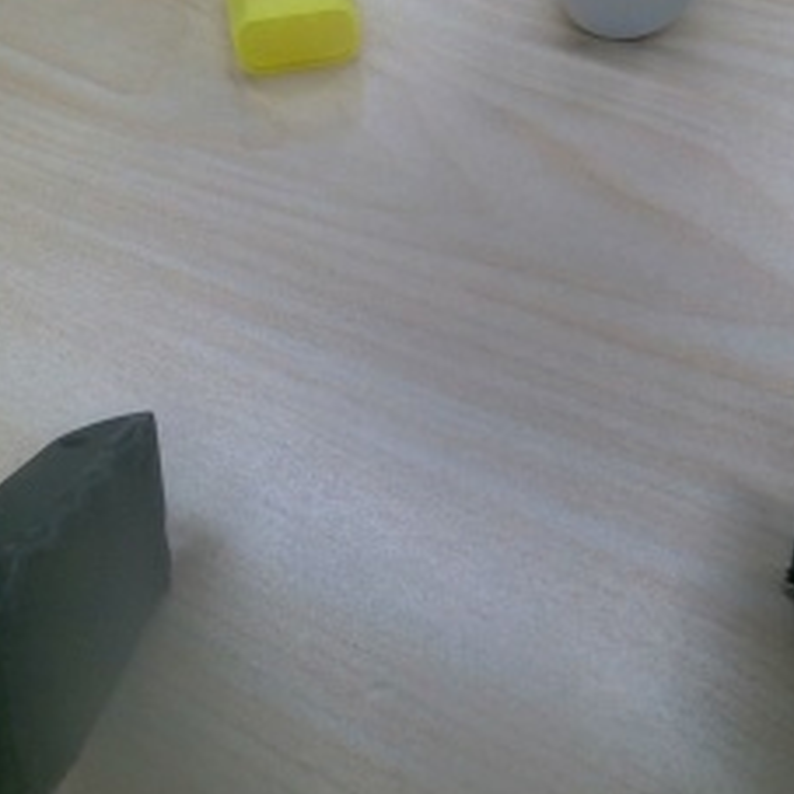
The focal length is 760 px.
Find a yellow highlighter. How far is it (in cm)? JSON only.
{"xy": [295, 26], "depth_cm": 13.9}
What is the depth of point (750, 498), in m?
0.10
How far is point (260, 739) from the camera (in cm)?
9.1
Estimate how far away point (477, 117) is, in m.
0.14
